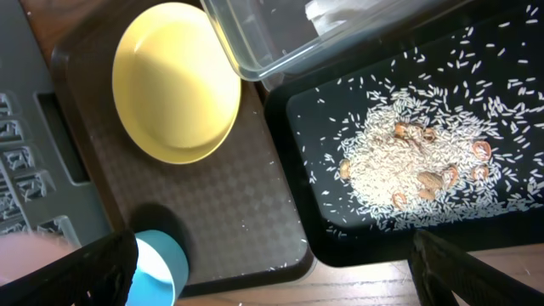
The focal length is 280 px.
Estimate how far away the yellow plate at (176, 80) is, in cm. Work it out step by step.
Physical span ≈ 18.2 cm
Edge pixels: (138, 18), (208, 154)
Apparent span = √((208 − 138)² + (154 − 18)²) = 153 px
Distance from the camera = focal length × physical span ÷ apparent span = 280 × 18.2 ÷ 153 = 33.3 cm
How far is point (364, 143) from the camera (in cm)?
27.4
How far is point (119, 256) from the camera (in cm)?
8.8
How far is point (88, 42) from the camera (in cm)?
38.2
